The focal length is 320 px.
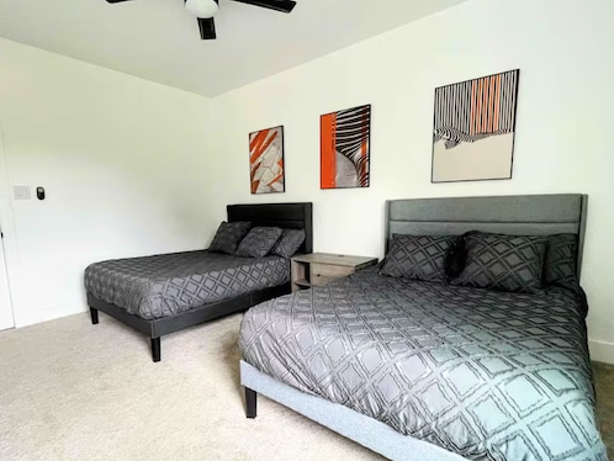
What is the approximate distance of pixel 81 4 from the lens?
2.53 meters

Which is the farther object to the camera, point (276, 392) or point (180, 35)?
point (180, 35)

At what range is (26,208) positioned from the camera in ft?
10.3

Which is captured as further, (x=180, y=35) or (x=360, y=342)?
(x=180, y=35)

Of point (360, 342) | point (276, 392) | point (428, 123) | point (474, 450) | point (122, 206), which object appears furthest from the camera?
point (122, 206)

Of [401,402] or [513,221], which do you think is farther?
[513,221]

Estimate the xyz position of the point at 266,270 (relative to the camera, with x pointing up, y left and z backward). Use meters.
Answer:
(-0.42, 0.41, -3.22)

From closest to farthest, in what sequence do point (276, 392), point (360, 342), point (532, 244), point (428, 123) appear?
1. point (360, 342)
2. point (276, 392)
3. point (532, 244)
4. point (428, 123)

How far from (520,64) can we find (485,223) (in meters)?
1.17

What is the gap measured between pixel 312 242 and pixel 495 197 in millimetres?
1873

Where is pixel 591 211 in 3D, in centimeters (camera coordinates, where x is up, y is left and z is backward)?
(12, -195, -230)

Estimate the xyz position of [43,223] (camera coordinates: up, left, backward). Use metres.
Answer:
(0.06, 2.71, -3.24)

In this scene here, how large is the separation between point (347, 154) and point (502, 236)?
1.69 meters

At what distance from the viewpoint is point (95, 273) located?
9.79 ft

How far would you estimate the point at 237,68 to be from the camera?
376cm

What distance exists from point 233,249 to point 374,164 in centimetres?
185

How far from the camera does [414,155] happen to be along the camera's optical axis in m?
3.00

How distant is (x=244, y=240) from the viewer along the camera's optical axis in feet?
12.2

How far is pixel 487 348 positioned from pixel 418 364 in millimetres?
282

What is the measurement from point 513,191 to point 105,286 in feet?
11.4

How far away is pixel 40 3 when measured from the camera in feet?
8.19

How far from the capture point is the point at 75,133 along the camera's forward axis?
11.3 feet

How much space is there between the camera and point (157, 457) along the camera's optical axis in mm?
1442
